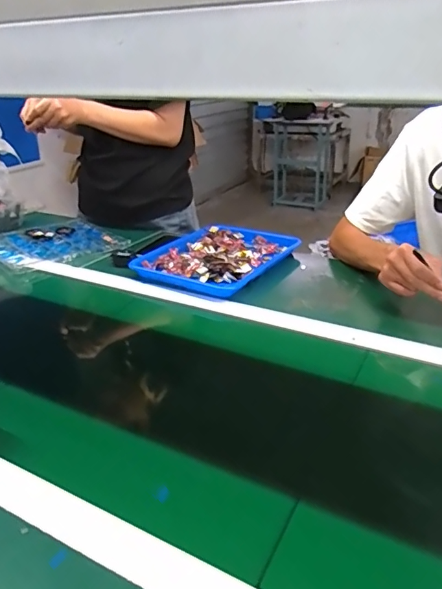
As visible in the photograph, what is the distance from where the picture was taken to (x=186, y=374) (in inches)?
55.40

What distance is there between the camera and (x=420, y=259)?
70.9cm

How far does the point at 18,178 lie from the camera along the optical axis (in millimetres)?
2395

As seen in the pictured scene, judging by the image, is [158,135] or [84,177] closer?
[158,135]

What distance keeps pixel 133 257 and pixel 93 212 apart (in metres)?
0.377

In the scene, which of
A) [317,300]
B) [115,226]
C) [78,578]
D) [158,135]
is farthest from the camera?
[115,226]

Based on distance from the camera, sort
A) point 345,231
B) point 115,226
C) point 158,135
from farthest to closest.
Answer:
1. point 115,226
2. point 158,135
3. point 345,231

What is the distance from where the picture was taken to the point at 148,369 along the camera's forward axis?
4.789ft

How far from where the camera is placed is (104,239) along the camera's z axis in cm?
108.0

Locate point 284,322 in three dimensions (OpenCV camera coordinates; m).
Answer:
(0.104, 0.045, 0.763)

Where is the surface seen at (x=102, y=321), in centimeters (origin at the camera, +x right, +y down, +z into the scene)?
(-32.2, 7.3, 126.9)

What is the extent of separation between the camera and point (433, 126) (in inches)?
32.94

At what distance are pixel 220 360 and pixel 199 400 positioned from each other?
0.473 ft

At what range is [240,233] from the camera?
1062 millimetres

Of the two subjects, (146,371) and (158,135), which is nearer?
(158,135)

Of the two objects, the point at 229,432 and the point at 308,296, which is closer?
the point at 308,296

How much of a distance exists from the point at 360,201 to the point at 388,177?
7.3 cm

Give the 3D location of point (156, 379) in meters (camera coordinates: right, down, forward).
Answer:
(-0.198, 0.262, 1.442)

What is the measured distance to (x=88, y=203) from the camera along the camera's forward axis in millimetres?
1239

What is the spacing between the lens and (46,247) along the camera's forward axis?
1.044 metres

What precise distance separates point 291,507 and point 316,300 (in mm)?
431

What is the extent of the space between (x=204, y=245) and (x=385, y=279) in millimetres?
398

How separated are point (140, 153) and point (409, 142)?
0.594m
